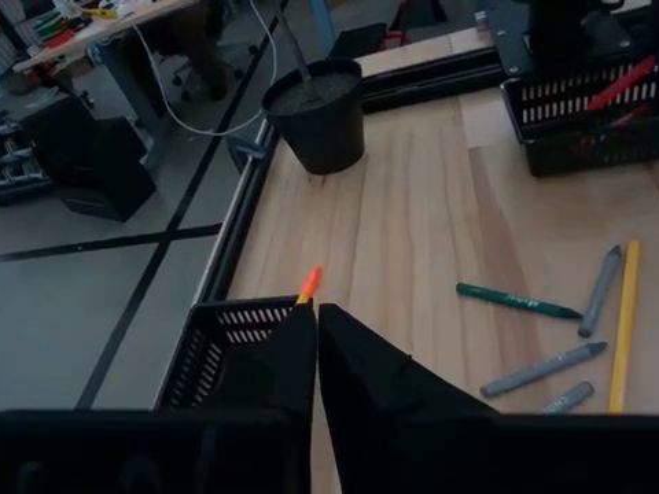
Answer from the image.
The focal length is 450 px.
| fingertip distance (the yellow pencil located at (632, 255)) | 13 inches |
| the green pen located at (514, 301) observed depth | 13 inches |
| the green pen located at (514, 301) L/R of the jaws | right |
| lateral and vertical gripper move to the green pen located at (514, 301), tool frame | right 7 inches, then down 4 inches |
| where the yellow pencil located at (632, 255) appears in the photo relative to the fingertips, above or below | above |
